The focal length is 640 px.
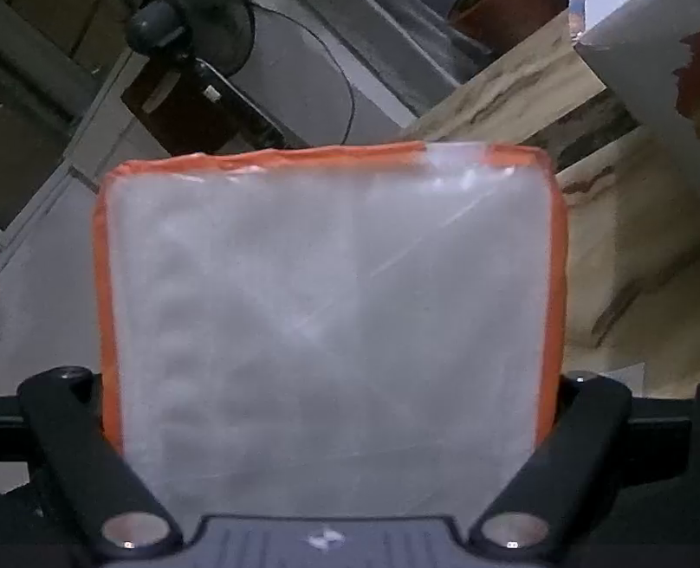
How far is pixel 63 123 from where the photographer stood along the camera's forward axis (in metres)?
3.048

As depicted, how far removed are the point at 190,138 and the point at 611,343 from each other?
2004 mm

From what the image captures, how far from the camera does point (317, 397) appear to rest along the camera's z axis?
0.086 meters

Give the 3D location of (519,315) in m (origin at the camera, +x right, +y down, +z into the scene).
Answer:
(0.022, 0.005, 0.084)

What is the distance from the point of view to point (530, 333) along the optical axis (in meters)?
0.084

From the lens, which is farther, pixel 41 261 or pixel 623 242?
pixel 41 261

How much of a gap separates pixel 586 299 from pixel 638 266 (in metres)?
0.053

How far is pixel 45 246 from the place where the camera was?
270.7 cm

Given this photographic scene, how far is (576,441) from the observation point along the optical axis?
0.076m

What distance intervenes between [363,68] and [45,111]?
2023 millimetres

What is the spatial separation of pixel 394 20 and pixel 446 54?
0.182 metres

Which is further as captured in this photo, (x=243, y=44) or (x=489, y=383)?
(x=243, y=44)

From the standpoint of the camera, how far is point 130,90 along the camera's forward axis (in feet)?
7.384

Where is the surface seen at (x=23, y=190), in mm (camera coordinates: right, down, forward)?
(-1581, -417, 2837)

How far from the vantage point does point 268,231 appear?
0.085 metres

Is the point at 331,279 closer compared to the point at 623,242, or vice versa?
the point at 331,279

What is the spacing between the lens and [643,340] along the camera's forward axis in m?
0.432

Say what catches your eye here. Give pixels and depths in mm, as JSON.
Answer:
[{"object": "standing fan", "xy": [188, 13], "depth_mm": 1557}, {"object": "orange-and-white tissue pack", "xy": [335, 316], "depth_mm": 86}]
